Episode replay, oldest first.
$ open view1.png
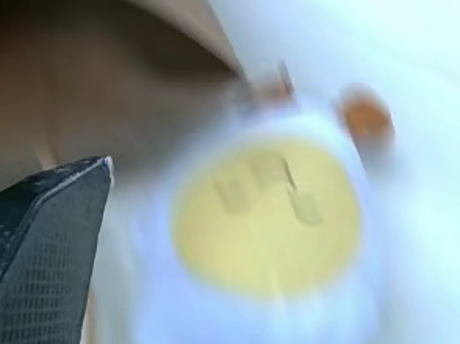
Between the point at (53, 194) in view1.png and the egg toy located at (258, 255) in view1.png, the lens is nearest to the point at (53, 194) in view1.png.
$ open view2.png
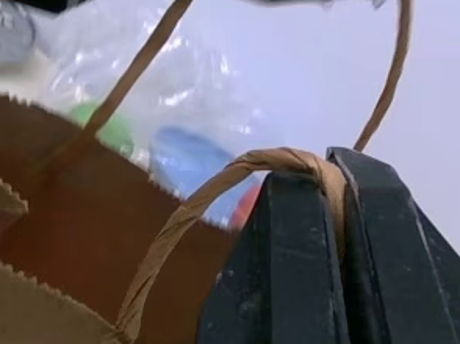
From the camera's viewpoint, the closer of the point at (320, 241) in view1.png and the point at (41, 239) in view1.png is the point at (41, 239) in view1.png.
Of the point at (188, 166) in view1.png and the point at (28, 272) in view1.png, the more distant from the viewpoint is the point at (188, 166) in view1.png.
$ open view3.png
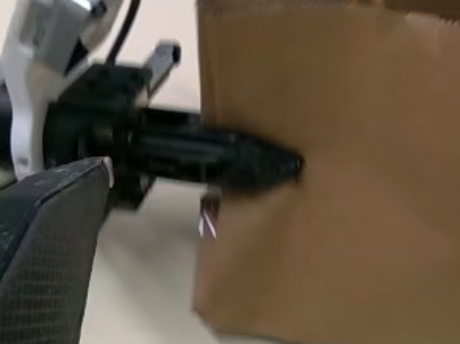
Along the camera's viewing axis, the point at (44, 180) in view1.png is 8.7 centimetres out.
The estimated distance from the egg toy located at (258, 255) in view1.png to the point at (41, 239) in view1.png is 7.8 centimetres.
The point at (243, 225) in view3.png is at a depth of 27.2 centimetres.
